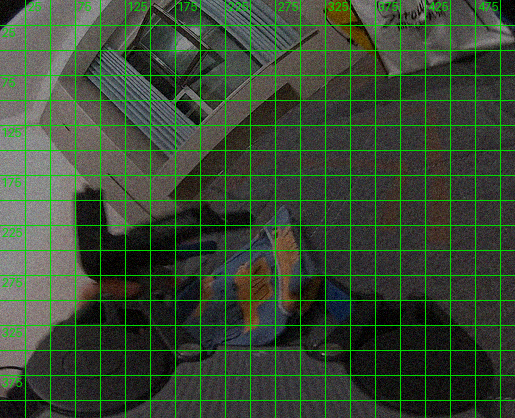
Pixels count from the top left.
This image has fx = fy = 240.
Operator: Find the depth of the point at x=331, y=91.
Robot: approx. 0.81 m
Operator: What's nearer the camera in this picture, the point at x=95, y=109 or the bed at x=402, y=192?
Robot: the bed at x=402, y=192
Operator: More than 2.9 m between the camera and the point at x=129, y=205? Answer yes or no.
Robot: no
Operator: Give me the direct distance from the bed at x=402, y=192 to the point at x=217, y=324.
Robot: approx. 0.21 m
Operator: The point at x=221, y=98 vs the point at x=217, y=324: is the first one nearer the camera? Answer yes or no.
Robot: no
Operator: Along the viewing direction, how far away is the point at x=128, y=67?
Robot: approx. 1.80 m
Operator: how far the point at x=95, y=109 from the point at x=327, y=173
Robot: approx. 2.43 m
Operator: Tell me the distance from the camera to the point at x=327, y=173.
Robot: approx. 0.31 m
